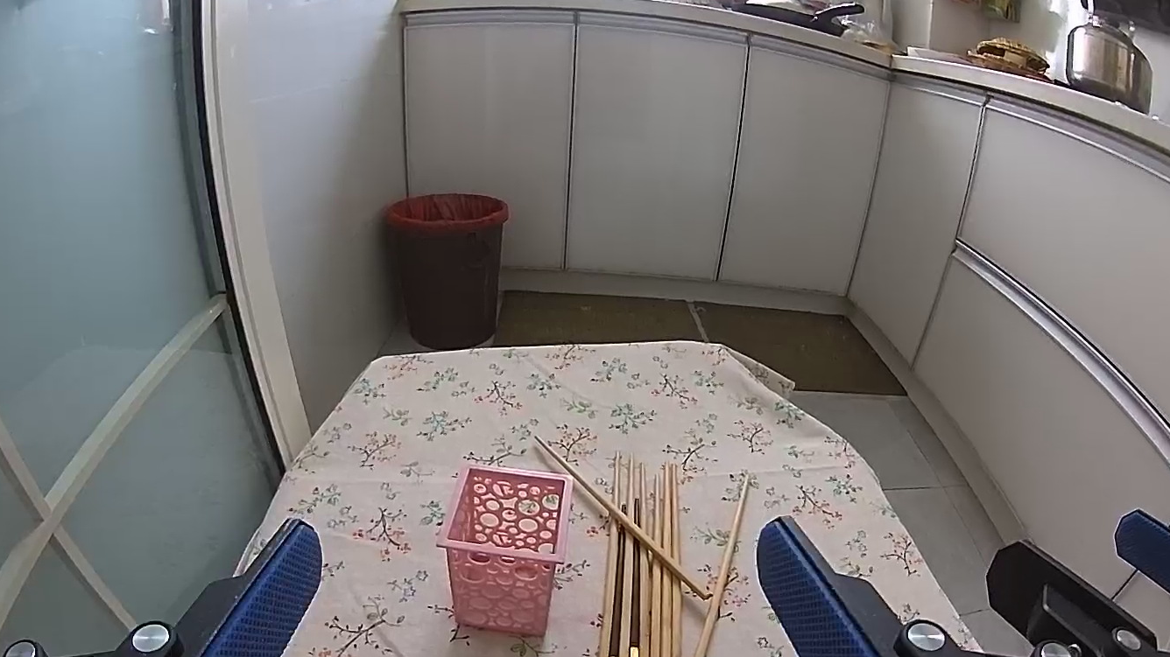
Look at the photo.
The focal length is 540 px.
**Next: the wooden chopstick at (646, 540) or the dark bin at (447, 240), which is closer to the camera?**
wooden chopstick

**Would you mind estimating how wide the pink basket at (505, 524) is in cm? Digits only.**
7.6

